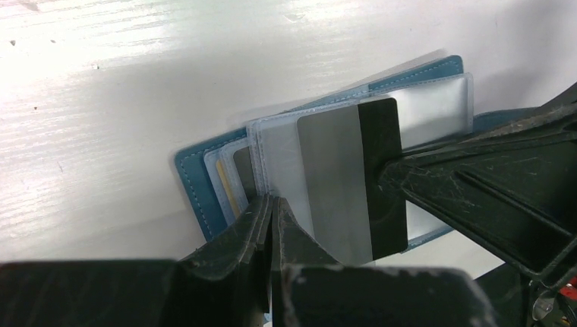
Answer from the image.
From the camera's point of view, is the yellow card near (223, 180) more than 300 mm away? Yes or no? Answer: No
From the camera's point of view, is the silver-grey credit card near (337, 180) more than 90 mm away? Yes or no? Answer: Yes
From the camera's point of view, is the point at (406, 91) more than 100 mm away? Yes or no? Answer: Yes
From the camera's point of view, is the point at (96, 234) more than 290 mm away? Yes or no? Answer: No
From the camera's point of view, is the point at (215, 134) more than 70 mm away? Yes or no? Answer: Yes
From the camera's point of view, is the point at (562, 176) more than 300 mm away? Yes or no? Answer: No
